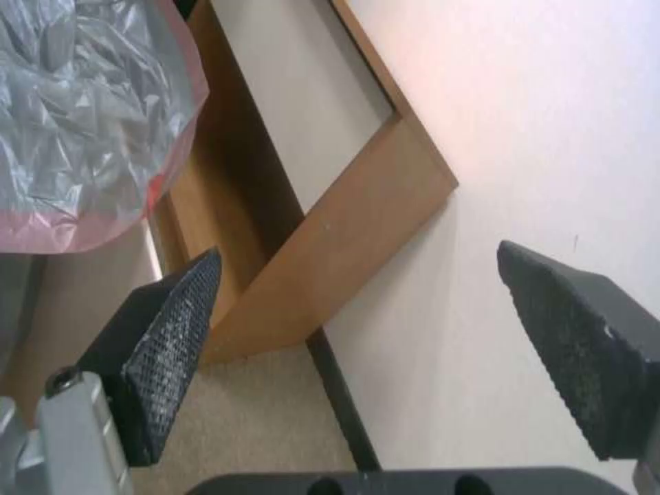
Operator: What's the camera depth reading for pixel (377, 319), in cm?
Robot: approx. 75.1 centimeters
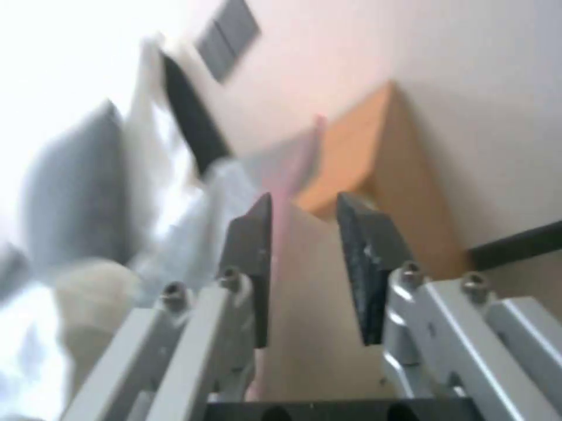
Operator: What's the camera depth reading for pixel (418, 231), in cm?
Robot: approx. 46.1 centimeters
